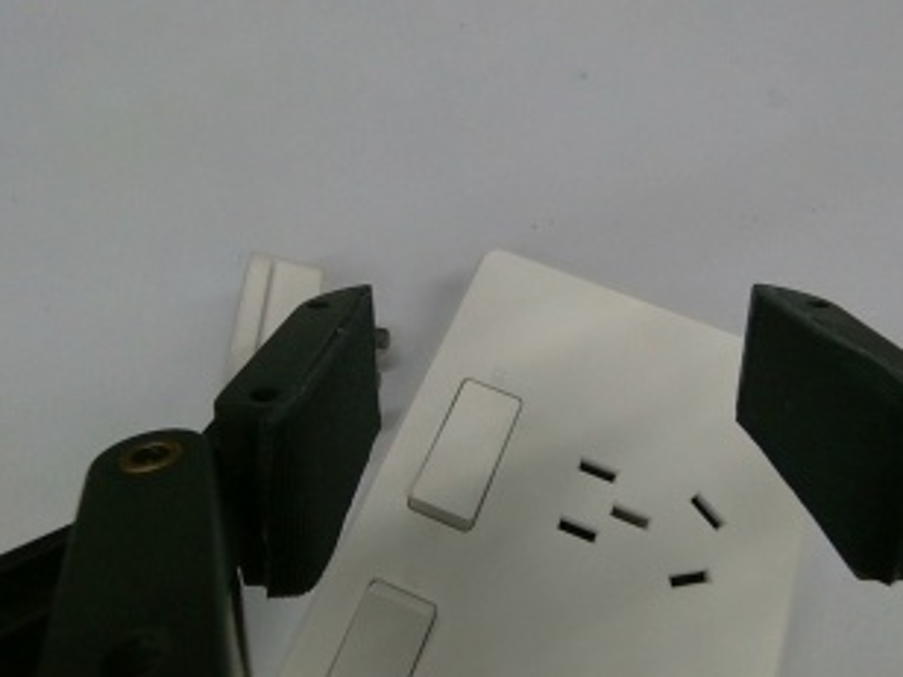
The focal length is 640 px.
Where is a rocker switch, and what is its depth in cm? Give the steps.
Position in the image: (467, 449)
Edge pixels: (437, 517), (493, 388)
Size in the image = sqrt((493 - 437)^2 + (517 - 388)^2) = 141 px
Physical size ≈ 2.9 cm
Depth = focal length * physical size / size in the image = 640 * 2.9 / 141 = 13.2 cm
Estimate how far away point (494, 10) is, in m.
0.22
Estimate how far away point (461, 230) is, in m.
0.18
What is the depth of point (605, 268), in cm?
18.0
